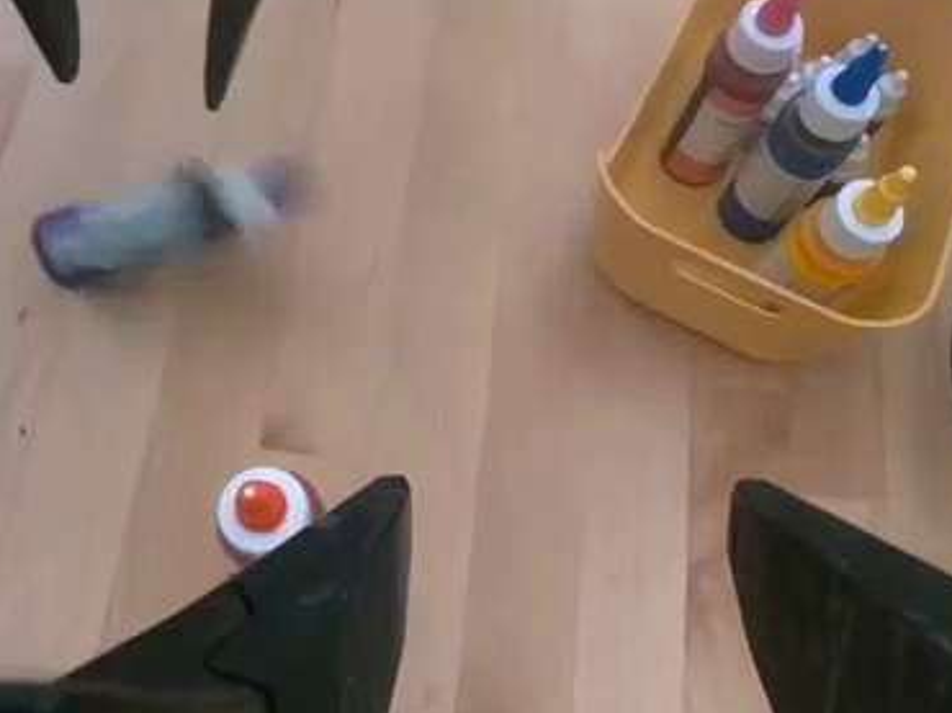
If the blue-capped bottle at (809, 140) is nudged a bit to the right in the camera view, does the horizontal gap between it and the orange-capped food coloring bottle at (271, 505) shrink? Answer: No
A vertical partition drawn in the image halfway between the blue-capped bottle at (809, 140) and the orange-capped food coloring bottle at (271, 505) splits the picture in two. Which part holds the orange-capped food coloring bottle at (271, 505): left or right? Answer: Left
